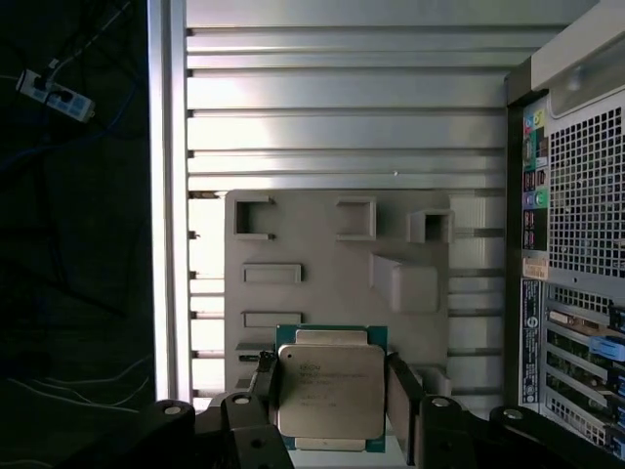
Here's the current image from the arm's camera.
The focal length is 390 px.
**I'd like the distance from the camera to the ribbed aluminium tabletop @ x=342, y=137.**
~37.6cm.

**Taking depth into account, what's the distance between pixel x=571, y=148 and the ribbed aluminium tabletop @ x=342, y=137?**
~19.1cm.

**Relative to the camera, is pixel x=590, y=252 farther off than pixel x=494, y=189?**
No.

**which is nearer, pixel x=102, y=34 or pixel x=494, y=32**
Pixel x=494, y=32.

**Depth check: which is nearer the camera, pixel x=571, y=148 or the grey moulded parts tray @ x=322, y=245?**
Pixel x=571, y=148.

